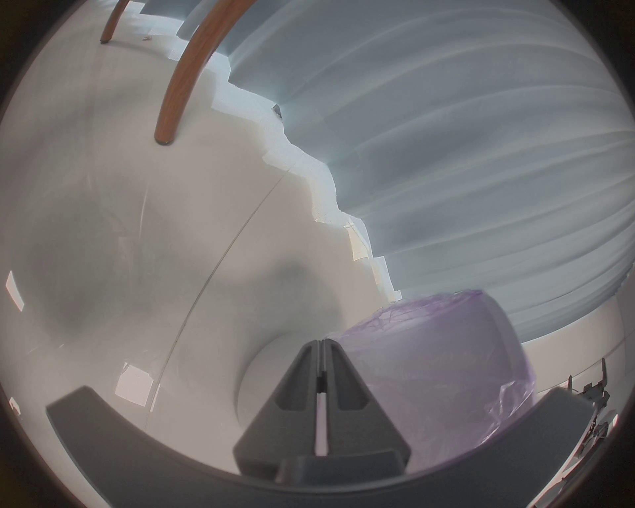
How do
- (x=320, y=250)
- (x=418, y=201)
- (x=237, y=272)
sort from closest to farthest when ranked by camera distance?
(x=237, y=272) < (x=320, y=250) < (x=418, y=201)

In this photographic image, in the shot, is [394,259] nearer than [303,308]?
No

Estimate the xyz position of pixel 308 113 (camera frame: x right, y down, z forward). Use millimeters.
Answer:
(-17, -270, 273)

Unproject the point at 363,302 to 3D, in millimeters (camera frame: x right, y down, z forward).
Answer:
(136, 141, 481)

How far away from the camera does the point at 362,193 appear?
39.0 cm

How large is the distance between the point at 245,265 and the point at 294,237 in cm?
11.6

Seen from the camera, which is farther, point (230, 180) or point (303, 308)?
point (303, 308)

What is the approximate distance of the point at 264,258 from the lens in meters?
0.245

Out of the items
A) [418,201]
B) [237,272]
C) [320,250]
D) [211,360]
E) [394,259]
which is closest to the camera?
[211,360]

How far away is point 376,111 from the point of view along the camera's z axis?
0.259 meters

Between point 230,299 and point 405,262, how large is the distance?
59.4 centimetres

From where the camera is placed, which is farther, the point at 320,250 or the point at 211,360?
the point at 320,250

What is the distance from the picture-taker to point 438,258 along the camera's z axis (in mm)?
528

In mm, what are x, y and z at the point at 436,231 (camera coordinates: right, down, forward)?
(339, -65, 429)

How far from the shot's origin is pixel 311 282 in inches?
12.35

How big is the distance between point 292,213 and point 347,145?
0.208 metres

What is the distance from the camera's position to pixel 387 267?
637mm

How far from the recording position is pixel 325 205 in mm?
431

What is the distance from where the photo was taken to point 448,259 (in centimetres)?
51.1

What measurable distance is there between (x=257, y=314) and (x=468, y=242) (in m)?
0.642

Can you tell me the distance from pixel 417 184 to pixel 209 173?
15.61 inches

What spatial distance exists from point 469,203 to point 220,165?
568 mm

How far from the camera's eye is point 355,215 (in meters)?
0.474
